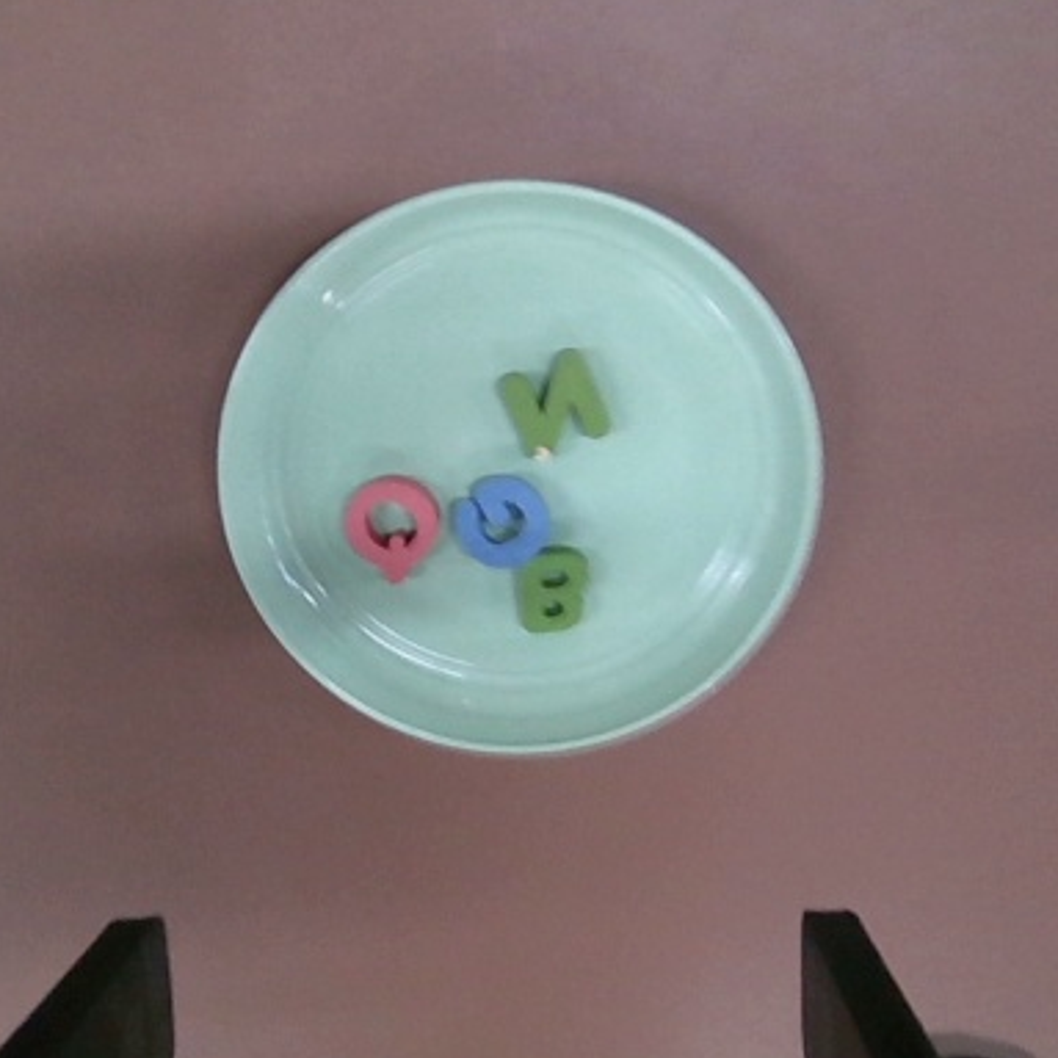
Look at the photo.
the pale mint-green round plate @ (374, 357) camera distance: 358 millimeters.
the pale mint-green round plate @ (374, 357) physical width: 197 millimeters.
